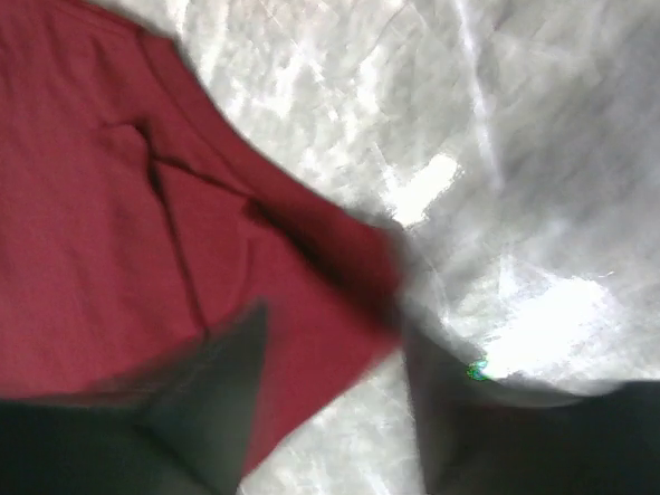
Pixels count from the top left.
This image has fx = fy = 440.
Compute the depth difference, the surface at (342,111) minus the surface at (572,170). [cm] Return JSON. -> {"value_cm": 4.2}
closer to camera: the surface at (165,321) or the surface at (332,17)? Return JSON. -> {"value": "surface at (332,17)"}
what is distance of the surface at (190,300) to the camera
[cm] Return JSON. -> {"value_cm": 29.4}
What's the 3D distance the surface at (190,300) to the surface at (89,156), in cm? Return JSON. -> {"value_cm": 12.0}
